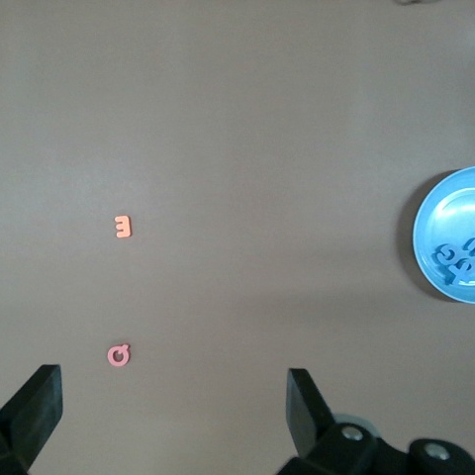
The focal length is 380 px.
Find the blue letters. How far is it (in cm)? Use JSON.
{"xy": [462, 259], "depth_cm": 56.2}
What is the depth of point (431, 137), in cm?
56.1
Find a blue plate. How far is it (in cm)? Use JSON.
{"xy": [473, 199], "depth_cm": 55.9}
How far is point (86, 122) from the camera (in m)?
0.582
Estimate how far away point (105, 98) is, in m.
0.579
